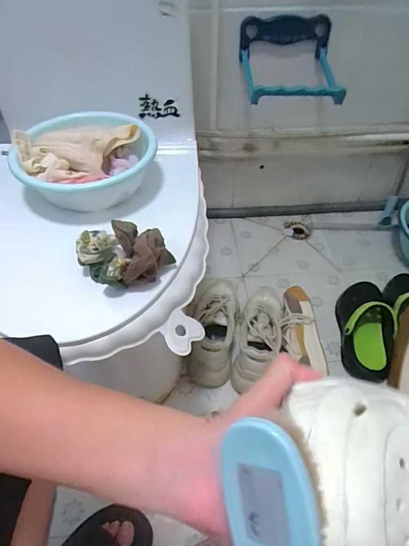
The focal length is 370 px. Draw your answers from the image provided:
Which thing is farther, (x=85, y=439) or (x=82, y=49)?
(x=82, y=49)

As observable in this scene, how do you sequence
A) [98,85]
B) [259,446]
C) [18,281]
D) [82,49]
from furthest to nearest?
[98,85], [82,49], [18,281], [259,446]

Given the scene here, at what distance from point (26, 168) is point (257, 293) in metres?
0.604

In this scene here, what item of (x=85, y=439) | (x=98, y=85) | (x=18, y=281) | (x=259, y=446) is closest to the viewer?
(x=259, y=446)

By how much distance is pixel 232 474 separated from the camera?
0.646ft

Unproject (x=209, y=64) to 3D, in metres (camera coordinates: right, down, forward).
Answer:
(0.013, -0.533, 0.943)

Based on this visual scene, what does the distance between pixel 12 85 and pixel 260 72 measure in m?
0.653

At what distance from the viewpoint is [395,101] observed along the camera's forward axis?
103.0cm

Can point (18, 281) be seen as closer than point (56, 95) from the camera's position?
Yes

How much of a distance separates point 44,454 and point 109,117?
584 millimetres

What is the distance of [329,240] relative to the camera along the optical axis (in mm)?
1193

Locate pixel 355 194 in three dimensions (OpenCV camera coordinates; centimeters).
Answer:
(50.8, -26.4, 123.8)

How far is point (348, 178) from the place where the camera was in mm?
1199

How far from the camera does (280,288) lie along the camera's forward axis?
1081 millimetres

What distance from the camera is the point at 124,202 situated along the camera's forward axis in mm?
628

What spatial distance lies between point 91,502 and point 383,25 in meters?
1.224

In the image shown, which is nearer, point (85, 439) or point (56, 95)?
point (85, 439)

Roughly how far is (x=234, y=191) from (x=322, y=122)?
1.113ft

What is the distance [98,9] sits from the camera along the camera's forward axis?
26.85 inches

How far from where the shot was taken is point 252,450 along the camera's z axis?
0.187 m

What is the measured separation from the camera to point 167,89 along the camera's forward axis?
96.9 centimetres

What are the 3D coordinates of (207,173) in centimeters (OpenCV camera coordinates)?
(0.8, -31.7, 116.9)

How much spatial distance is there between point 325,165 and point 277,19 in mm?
457
